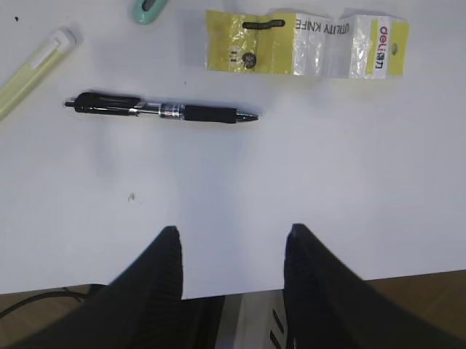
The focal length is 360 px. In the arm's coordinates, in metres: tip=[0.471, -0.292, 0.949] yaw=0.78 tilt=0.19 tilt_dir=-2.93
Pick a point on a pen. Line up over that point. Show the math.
Pen: at (89, 102)
Where the gripper would land: (259, 130)
Gap right in the image ≈ -0.127 m
Gap up in the image ≈ 0.018 m
Image right, in the arm's axes = (cos(yaw), sin(yaw)) = (cos(0.78), sin(0.78)) = (0.711, 0.703)
Image up, in the arm's axes = (-sin(yaw), cos(yaw)) = (-0.703, 0.711)
Move = gap right · image right + gap up · image up = -0.127 · (0.711, 0.703) + 0.018 · (-0.703, 0.711) = (-0.103, -0.076) m
New position = tip + move = (0.471, -0.292) + (-0.103, -0.076) = (0.368, -0.368) m
Length of the move = √((-0.103)² + (-0.076)²) = 0.128 m
Lined up before moving (within 0.02 m)? 0.128 ≥ 0.02, so no
